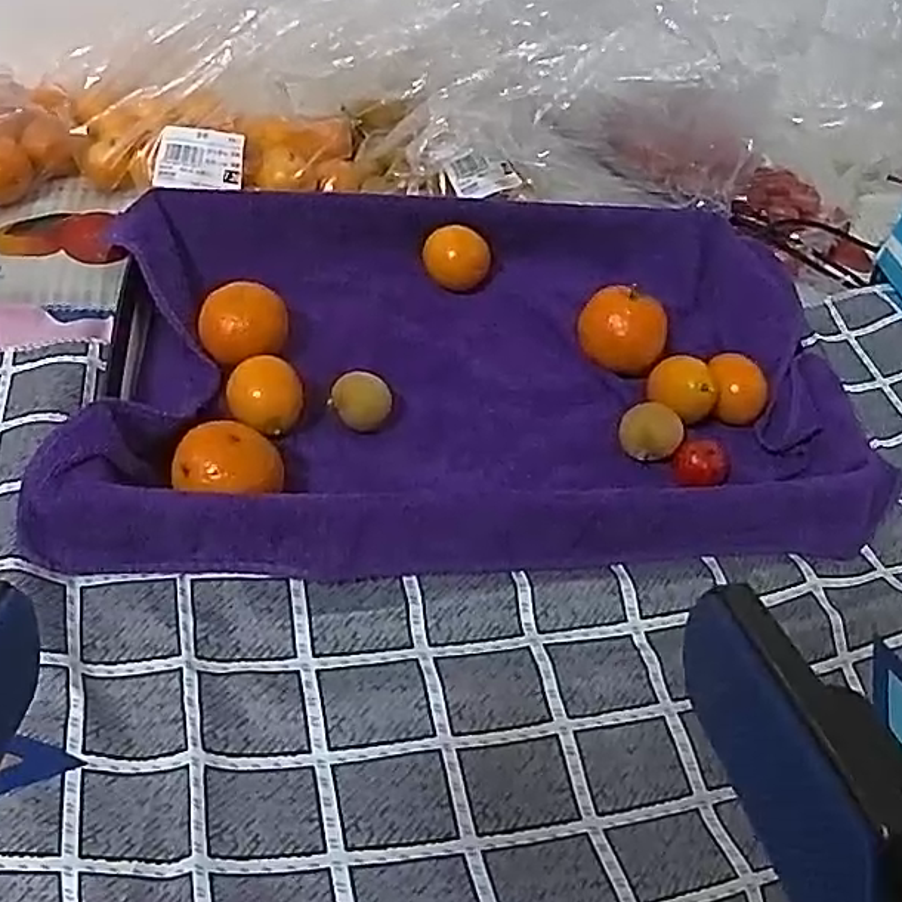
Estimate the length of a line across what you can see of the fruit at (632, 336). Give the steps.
Real size ≈ 4.4 cm
Edge pixels: (585, 306), (662, 355)
Size in pixels = √((662 − 585)² + (355 − 306)²) = 91 px
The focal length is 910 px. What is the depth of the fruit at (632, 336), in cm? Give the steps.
Depth = focal length × real size ÷ size in pixels = 910 × 4.4 ÷ 91 = 44.0 cm
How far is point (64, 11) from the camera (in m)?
0.534
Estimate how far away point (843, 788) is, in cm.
6.9
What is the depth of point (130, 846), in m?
0.242
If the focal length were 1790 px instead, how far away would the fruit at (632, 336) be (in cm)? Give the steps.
Depth = focal length × real size ÷ size in pixels = 1790 × 4.4 ÷ 91 = 86.5 cm
